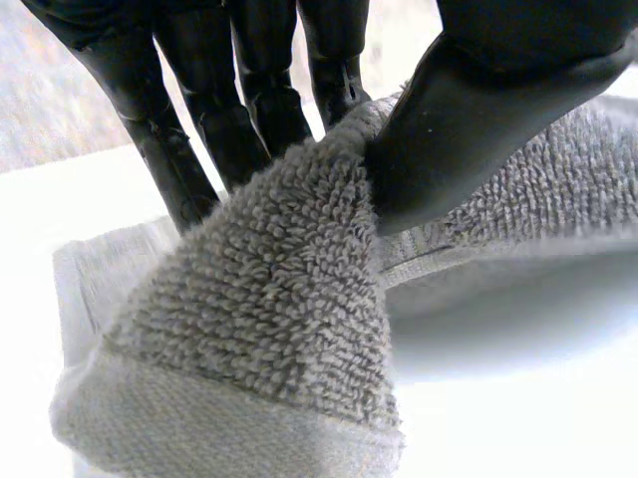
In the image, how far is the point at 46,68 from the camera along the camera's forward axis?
498 millimetres

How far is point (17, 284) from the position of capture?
0.281 m

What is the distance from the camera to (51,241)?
0.337 metres

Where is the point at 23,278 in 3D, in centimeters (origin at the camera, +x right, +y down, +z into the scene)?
(-22.0, 2.7, 28.8)

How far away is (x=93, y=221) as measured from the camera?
0.370 meters

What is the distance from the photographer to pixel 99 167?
1.658 ft

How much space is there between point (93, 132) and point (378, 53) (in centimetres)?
50.7

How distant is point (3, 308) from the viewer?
0.842 ft

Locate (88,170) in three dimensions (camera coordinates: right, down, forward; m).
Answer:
(-0.297, -0.092, 0.497)

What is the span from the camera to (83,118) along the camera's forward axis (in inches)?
21.27

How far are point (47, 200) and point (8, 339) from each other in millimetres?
244

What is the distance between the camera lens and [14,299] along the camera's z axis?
26.4cm

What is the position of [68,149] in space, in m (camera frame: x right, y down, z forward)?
(-0.355, -0.131, 0.547)

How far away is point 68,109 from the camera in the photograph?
1.731 ft
